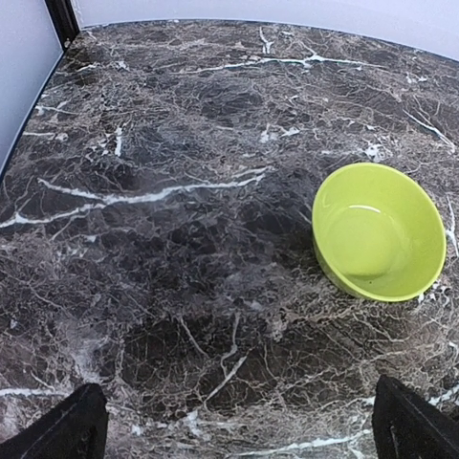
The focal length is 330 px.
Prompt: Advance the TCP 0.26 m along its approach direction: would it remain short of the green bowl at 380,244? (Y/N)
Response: N

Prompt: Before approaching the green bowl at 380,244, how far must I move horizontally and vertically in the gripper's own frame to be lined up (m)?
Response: 0.122 right / 0.030 down

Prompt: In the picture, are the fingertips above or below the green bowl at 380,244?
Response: below

